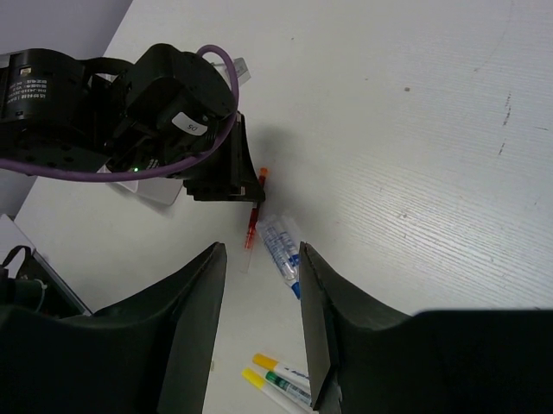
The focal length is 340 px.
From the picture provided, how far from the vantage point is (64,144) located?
0.760 ft

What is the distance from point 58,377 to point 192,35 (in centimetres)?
70.7

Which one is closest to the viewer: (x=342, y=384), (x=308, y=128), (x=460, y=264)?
(x=342, y=384)

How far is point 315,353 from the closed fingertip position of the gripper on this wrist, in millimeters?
65

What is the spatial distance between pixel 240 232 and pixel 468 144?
0.290 metres

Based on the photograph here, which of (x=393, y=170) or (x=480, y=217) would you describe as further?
(x=393, y=170)

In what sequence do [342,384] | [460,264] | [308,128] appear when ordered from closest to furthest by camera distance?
[342,384], [460,264], [308,128]

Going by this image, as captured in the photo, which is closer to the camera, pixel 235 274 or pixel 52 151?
pixel 52 151

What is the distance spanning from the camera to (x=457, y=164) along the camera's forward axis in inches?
13.93

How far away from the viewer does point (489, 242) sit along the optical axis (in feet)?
1.056

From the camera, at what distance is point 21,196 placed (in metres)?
0.796

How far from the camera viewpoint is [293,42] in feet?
1.675

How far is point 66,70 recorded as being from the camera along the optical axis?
24.1 centimetres

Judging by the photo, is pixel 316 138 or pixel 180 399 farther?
pixel 316 138

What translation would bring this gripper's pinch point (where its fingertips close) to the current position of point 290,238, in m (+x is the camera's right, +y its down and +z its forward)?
(0.023, 0.015, 0.255)

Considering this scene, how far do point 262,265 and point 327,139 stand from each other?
182 millimetres

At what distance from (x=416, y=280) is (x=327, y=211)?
12.6 centimetres

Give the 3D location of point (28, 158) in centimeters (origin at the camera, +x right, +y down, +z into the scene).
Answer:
(-17.6, -3.8, 23.6)

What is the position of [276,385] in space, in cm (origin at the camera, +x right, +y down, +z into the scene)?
(0.0, 19.3, 37.3)

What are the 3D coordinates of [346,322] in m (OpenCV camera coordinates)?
(0.013, 0.021, 0.065)

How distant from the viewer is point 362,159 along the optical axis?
0.406 m

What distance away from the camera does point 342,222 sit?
1.300 feet

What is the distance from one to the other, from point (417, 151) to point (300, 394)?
0.969 ft

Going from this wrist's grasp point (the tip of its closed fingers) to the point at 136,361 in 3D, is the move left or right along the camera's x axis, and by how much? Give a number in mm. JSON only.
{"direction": "left", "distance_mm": 17}

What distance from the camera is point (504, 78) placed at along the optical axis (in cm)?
35.6

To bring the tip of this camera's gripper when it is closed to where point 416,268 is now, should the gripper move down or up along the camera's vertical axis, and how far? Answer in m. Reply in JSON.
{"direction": "down", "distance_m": 0.041}

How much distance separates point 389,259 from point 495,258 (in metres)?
0.097
